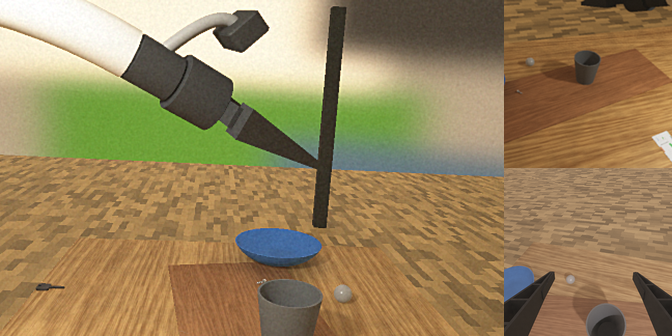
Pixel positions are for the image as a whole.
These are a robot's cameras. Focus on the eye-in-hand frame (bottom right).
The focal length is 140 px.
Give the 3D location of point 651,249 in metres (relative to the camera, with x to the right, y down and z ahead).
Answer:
(0.624, -0.022, 1.281)

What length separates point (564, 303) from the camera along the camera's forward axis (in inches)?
16.12

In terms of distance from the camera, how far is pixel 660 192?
2.03 metres

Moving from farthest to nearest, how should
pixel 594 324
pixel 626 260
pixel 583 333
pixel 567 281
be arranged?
pixel 626 260, pixel 567 281, pixel 583 333, pixel 594 324

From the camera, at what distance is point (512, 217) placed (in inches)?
84.77

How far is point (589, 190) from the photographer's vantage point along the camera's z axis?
243.7 cm

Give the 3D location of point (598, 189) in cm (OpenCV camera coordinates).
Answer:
(20.0, -110.6, 240.1)

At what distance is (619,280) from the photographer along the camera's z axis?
0.43m

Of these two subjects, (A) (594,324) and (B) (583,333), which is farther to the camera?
(B) (583,333)

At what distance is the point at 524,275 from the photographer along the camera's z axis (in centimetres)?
49.3

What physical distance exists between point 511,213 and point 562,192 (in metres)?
0.92

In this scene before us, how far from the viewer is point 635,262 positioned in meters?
0.47

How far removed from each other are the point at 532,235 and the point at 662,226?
1.58 meters

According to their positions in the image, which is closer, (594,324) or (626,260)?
(594,324)

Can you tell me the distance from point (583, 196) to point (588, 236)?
1.06 meters

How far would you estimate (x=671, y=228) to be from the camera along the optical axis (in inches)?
56.56

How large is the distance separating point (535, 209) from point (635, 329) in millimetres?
2286
